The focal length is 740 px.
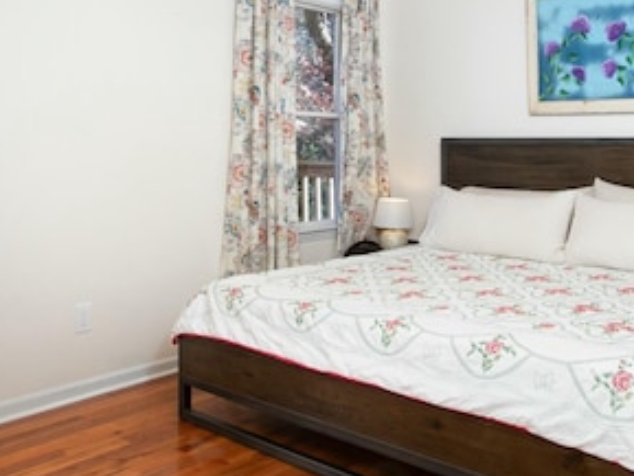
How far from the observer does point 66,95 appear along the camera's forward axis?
11.8ft

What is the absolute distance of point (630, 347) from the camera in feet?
7.09

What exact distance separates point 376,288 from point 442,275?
477 mm

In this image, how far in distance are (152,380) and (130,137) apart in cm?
129

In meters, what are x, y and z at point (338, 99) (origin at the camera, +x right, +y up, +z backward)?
(0.16, 0.95, -4.98)

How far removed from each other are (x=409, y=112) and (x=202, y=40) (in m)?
1.69

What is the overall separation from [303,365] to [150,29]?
2057 mm

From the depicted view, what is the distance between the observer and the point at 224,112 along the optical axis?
14.0 ft

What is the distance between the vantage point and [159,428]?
339 cm

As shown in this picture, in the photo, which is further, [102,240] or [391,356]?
[102,240]

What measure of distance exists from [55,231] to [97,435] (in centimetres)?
97

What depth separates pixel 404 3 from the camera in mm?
5121

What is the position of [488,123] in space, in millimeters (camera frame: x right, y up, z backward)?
(1134, 754, -4737)

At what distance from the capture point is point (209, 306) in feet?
10.8

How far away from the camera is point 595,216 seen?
12.1ft

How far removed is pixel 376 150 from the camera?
5141mm

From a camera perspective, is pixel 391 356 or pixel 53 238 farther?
pixel 53 238

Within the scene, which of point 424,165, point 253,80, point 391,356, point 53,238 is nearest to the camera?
point 391,356

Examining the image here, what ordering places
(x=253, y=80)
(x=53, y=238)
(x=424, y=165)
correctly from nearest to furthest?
(x=53, y=238), (x=253, y=80), (x=424, y=165)

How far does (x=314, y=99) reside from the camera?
4909mm

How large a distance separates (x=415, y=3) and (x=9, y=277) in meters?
3.19

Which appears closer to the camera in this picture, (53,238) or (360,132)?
(53,238)

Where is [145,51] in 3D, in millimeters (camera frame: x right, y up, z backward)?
(-896, 989, -3879)
